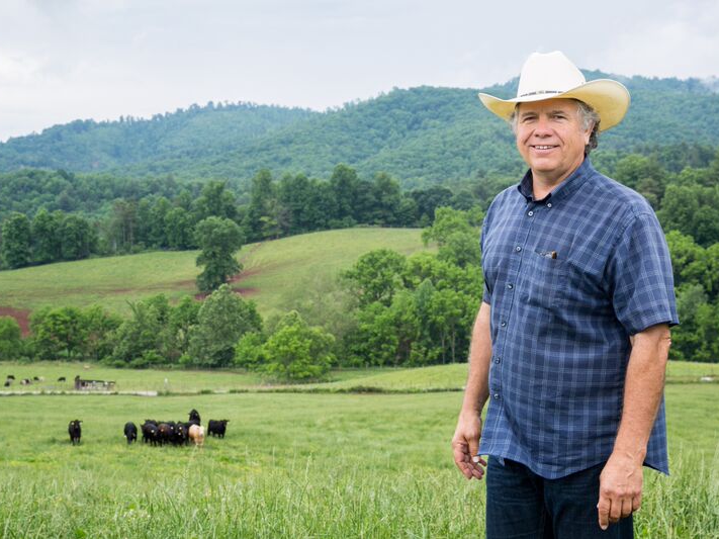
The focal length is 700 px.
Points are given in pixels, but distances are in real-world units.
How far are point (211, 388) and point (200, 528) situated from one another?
1550 inches

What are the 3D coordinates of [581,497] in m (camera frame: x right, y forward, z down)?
(0.91, 2.87, 0.93)

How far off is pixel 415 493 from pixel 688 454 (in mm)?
2392

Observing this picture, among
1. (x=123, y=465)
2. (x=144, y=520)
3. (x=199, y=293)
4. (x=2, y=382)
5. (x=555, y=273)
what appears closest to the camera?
(x=555, y=273)

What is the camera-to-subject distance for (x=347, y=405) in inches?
1196

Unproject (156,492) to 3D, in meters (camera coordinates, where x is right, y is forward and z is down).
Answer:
(-1.33, 4.51, 1.46)

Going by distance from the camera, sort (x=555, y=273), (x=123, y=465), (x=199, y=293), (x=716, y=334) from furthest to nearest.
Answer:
(x=199, y=293) > (x=716, y=334) > (x=123, y=465) > (x=555, y=273)

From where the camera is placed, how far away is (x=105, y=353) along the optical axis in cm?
6296

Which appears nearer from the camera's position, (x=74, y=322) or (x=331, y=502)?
(x=331, y=502)

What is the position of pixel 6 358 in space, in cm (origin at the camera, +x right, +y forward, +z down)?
(-3109, 6057, 784)

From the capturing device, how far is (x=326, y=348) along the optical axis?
5364 cm

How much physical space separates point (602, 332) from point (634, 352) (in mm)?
158

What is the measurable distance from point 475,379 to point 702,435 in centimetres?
2000

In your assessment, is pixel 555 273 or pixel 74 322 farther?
pixel 74 322

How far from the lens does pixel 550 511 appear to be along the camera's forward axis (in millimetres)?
2986

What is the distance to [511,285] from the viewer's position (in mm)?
3157

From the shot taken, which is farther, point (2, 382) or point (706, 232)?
point (706, 232)

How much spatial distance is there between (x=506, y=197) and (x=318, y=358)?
49781 millimetres

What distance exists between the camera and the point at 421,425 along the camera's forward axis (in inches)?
944

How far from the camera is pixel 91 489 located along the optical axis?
199 inches

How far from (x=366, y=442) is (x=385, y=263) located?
5117 cm

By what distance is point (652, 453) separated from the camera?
2.89 m

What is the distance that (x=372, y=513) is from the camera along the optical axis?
4.07 m
